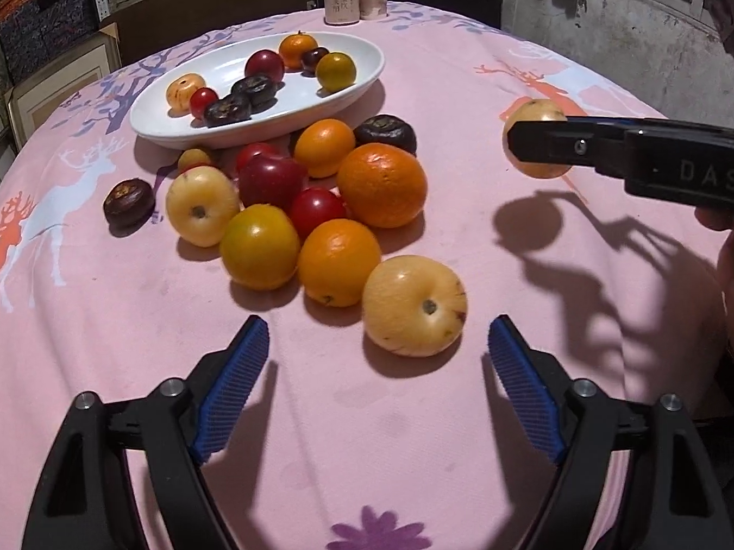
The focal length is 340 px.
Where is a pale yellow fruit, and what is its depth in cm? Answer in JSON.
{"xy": [414, 301], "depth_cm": 11.6}
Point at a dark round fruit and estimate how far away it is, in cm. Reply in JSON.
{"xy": [389, 130], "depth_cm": 21.6}
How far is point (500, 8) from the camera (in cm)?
144.5
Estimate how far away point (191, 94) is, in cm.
26.6
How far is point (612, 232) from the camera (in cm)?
17.2
